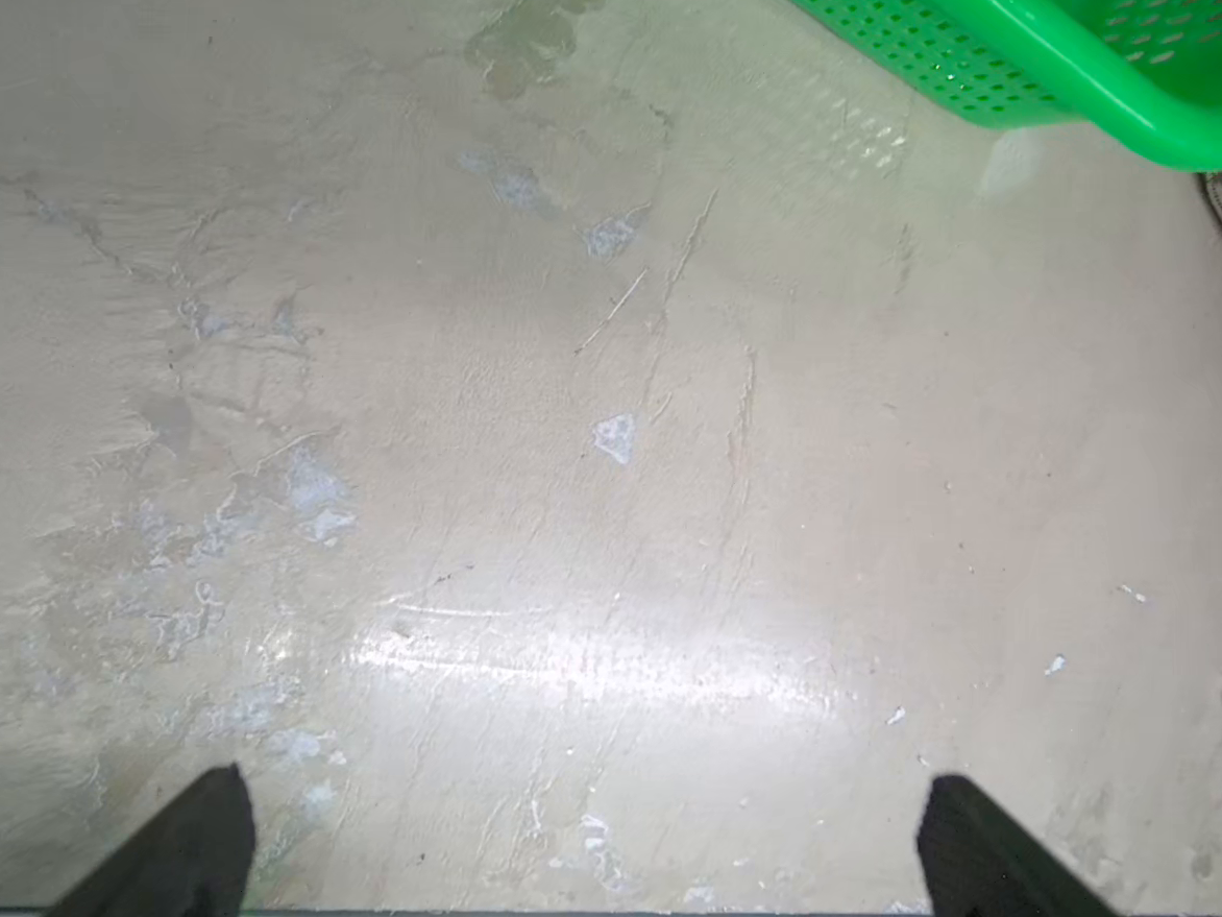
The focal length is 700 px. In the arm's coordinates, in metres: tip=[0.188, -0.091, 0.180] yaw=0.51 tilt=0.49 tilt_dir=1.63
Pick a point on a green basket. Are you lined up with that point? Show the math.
Green basket: at (1183, 4)
Going straight down, the gripper lands at: (505, 547)
Offset right in the image: about 0.239 m
Offset up in the image: about 0.184 m
Image right, in the arm's axes = (cos(yaw), sin(yaw)) = (cos(0.51), sin(0.51)) = (0.873, 0.488)
Image up, in the arm's axes = (-sin(yaw), cos(yaw)) = (-0.488, 0.873)
Move = offset right * image right + offset up * image up = 0.239 * (0.873, 0.488) + 0.184 * (-0.488, 0.873) = (0.119, 0.277) m
Goal = tip + move = (0.188, -0.091) + (0.119, 0.277) = (0.307, 0.186) m
Distance to move = sqrt(0.119^2 + 0.277^2) = 0.301 m
Lined up (within 0.02 m)? 0.301 >= 0.02, so no
